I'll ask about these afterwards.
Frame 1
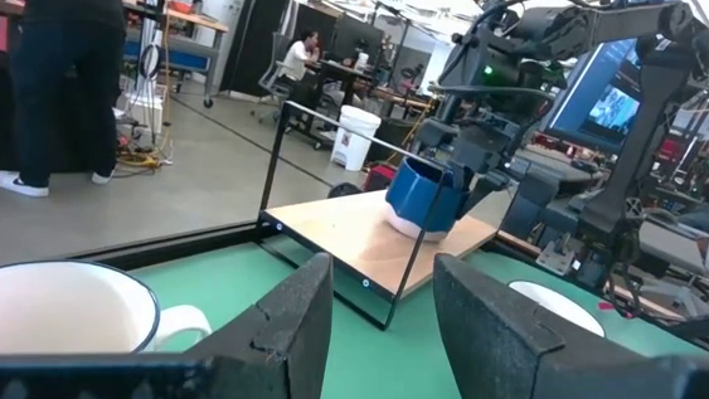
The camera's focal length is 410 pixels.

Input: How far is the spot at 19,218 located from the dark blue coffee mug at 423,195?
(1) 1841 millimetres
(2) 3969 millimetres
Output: (1) 1841 millimetres
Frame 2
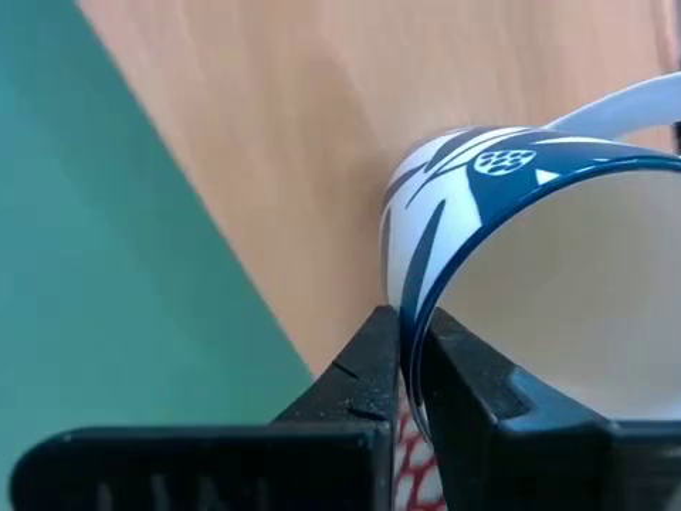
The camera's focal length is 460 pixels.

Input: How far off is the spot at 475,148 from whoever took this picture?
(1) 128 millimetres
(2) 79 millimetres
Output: (1) 128 millimetres
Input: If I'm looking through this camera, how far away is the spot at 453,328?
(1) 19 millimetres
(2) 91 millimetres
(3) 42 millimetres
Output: (2) 91 millimetres
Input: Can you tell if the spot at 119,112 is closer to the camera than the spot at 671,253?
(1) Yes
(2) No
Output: (2) No
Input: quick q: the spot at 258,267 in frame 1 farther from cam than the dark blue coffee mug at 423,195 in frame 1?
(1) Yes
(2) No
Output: (2) No
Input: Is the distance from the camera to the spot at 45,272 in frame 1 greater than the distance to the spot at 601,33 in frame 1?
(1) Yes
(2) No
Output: (2) No
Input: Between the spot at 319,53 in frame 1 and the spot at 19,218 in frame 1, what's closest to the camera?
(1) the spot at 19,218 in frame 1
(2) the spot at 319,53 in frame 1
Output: (1) the spot at 19,218 in frame 1
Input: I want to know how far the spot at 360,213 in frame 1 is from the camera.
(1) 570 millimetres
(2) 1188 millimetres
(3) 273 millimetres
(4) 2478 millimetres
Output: (1) 570 millimetres
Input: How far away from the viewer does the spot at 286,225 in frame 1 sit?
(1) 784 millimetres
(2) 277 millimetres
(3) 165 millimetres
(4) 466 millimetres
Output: (4) 466 millimetres
